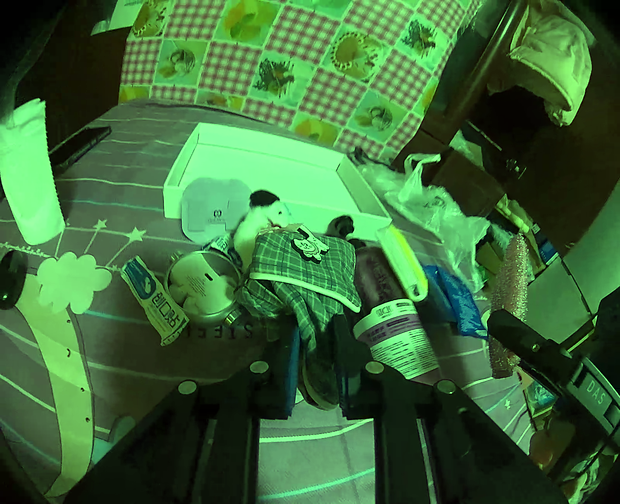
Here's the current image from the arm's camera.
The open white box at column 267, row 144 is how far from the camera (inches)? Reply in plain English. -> About 14.0 inches from the camera.
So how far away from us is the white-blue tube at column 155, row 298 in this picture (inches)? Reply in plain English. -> Looks like 5.6 inches.
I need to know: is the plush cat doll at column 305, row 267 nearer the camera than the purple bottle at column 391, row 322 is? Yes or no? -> Yes
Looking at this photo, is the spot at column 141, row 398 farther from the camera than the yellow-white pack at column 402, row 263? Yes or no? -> No
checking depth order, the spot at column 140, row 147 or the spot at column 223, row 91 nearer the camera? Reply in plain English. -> Looks like the spot at column 140, row 147.
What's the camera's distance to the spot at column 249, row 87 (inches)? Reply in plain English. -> It's 16.1 inches away.
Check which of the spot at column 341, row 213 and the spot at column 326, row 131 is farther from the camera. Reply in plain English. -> The more distant is the spot at column 326, row 131.
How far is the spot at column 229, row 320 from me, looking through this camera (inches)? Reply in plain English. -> Roughly 6.2 inches from the viewpoint.
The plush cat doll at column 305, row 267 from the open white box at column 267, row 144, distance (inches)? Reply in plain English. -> My estimate is 12.3 inches.
